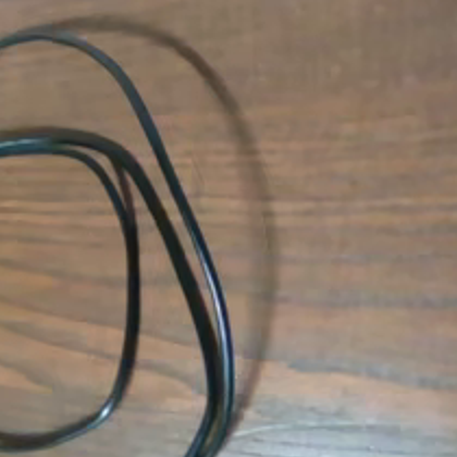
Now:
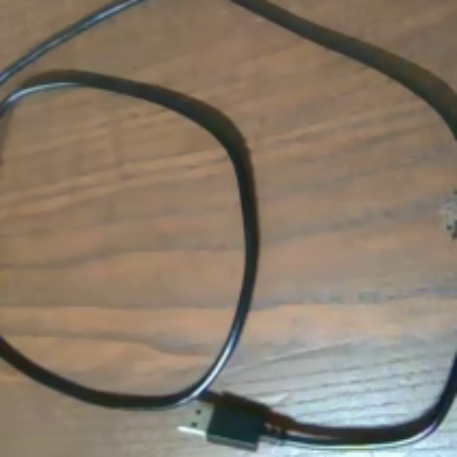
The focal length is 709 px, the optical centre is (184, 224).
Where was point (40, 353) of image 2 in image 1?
[70, 368]
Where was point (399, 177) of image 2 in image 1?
out of view
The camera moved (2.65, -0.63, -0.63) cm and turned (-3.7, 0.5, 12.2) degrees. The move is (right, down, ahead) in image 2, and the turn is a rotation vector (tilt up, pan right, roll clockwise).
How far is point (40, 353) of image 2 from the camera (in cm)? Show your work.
In image 1: (70, 368)
Lens distortion: small
Corrected for the turn = (70, 368) rotated by (3.7, -0.5, -12.2) degrees = (93, 343)
Disparity in x = 93 - 40 = 53 px
Pixels from centre = 93 - 184 = -91 px
Depth = (focal length * move right - pixels from centre * move ahead) / disparity = (709 * 2.65 - (-91) * (-0.63)) / 53 = (1878.85 - 57.33) / 53 = 1821.52 / 53 = 34.4 cm
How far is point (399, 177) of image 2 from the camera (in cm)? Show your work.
In image 1: out of view, so can't triangulate
Estimated depth ~ 26.3 cm
